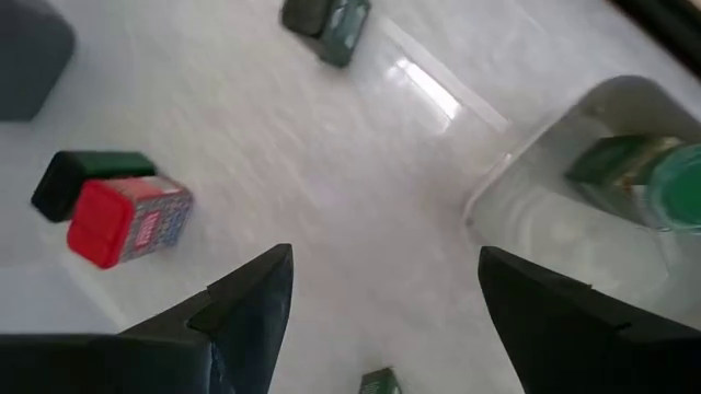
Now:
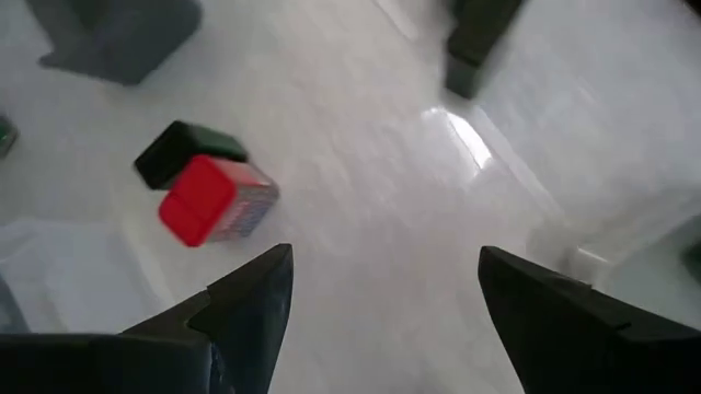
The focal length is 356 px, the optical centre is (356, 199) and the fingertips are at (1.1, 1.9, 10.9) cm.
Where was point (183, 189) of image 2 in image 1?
[82, 217]
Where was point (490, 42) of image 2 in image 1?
[326, 7]
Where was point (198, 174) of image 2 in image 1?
[92, 199]
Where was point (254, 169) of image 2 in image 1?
[163, 179]
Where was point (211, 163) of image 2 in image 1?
[104, 186]
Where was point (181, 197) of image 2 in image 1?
[82, 224]
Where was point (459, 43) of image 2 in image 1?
[292, 17]
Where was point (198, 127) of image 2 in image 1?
[86, 153]
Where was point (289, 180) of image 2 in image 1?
[200, 182]
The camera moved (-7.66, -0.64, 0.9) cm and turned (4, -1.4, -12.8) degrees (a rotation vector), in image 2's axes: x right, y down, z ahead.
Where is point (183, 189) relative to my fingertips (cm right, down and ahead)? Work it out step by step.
Same point in image 1: (82, 217)
Lens distortion: small
Corrected for the turn = (82, 217) rotated by (-4, 1.4, 12.8) degrees = (96, 182)
Shift in x = 96 - 183 = -87 px
Pixels from centre = 96 - 356 = -260 px
Depth = (focal length × move right - pixels from centre × move ahead) / shift = (356 × (-7.66) - (-260) × 0.9) / (-87) = (-2726.96 - (-234)) / (-87) = -2492.96 / (-87) = 28.7 cm
Right of the camera ≈ -14.1 cm
Down from the camera ≈ -0.8 cm
From the fingertips = (right, down, depth) - fingertips = (-14.1, -0.8, 28.7) - (1.1, 1.9, 10.9) = (-15.2, -2.7, 17.8) cm
Between the fingers? no
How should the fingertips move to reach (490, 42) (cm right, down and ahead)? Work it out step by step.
Same point in image 1: (326, 7)
Lens distortion: small
Corrected for the turn = (326, 7) rotated by (-4, 1.4, 12.8) degrees = (375, 37)
Shift in x = 375 - 490 = -115 px
Pixels from centre = 375 - 356 = 19 px
Depth = (focal length × move right - pixels from centre × move ahead) / shift = (356 × (-7.66) - 19 × 0.9) / (-115) = (-2726.96 - 17.1) / (-115) = -2744.06 / (-115) = 23.9 cm
Right of the camera = (x - centre x) × depth / focal length = (490 - 356) × 23.9 / 356 = 9.0 cm
Down from the camera = (y - centre y) × depth / focal length = (42 - 199) × 23.9 / 356 = -10.5 cm
From the fingertips = (right, down, depth) - fingertips = (9.0, -10.5, 23.9) - (1.1, 1.9, 10.9) = (7.9, -12.4, 13.0) cm
Between the fingers? no
